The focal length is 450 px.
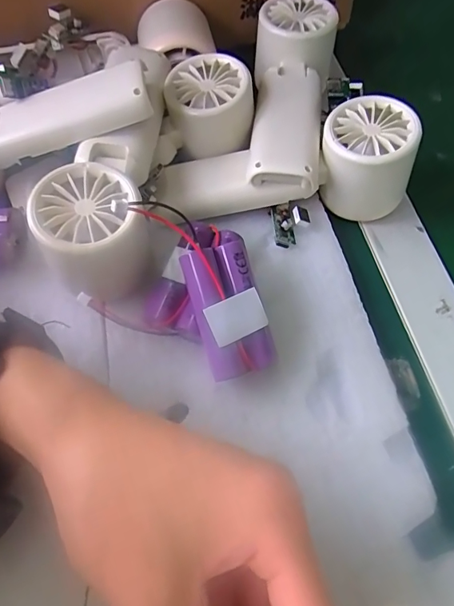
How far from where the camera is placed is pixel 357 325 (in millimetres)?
254

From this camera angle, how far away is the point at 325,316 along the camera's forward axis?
0.26 m

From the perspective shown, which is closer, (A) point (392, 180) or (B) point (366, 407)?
(B) point (366, 407)

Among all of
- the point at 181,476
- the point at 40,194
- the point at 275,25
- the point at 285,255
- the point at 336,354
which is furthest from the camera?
the point at 275,25

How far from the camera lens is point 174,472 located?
0.15 metres

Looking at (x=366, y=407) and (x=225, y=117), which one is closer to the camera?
(x=366, y=407)

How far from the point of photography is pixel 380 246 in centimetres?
29.2

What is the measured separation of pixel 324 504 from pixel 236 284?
0.373 feet

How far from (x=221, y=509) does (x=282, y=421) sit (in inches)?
3.69

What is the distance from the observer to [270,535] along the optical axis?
0.14m

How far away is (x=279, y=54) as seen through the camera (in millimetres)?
315

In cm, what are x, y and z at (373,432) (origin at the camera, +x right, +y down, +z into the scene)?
(7.4, 6.6, 22.9)

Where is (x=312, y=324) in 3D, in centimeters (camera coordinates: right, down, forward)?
(4.8, 1.2, 25.7)

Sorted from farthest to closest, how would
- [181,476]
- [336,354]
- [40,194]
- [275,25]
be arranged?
[275,25] > [336,354] > [40,194] > [181,476]

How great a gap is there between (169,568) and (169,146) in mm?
238

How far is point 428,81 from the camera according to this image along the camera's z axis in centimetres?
38.4

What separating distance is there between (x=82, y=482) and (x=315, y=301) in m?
0.16

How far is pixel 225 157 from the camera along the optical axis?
11.32 inches

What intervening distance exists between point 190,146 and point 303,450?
19.0 cm

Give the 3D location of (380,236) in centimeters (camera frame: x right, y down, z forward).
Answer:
(10.0, -4.4, 29.6)

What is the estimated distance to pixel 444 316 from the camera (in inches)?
10.65

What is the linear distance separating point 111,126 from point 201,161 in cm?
6.2
